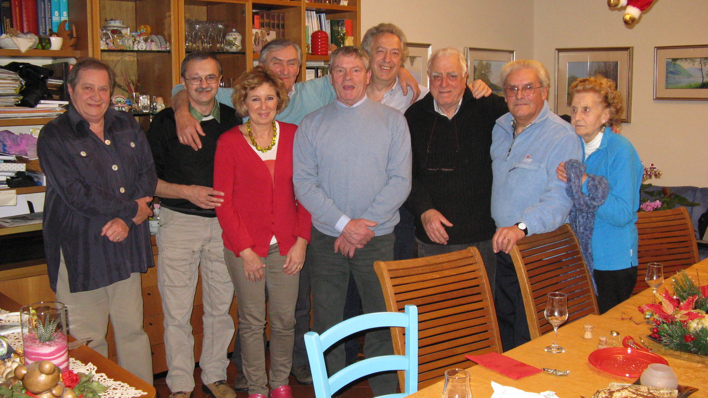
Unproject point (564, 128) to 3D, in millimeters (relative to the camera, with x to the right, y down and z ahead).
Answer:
(944, -316, 2527)

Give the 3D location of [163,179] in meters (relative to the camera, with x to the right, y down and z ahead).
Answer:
(-0.93, -0.09, 2.75)

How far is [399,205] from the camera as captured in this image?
255 cm

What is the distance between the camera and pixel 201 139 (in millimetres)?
2666

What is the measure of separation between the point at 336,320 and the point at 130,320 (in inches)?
37.0

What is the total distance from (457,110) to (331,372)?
1.42m

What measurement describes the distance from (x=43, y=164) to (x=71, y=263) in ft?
1.40

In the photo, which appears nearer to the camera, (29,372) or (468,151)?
(29,372)

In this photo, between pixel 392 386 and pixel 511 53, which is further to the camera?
pixel 511 53

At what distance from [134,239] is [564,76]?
4628 mm

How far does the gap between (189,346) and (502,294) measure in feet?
5.12

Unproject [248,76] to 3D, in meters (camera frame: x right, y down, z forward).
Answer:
(-0.47, -0.54, 2.50)

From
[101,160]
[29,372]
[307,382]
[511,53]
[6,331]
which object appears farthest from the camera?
[511,53]

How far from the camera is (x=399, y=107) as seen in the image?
3002 millimetres

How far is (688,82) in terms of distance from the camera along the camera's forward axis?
4.87 m

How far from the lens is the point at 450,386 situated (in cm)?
121

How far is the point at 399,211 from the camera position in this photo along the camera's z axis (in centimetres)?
291

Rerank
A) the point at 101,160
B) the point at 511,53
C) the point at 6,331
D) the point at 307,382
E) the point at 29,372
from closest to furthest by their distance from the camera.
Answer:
the point at 29,372
the point at 6,331
the point at 101,160
the point at 307,382
the point at 511,53

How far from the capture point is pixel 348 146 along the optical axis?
2482 mm

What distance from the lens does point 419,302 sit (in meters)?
1.90

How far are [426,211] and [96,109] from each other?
1.52 meters

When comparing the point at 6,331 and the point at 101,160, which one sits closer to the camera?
the point at 6,331

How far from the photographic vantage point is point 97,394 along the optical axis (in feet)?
4.67
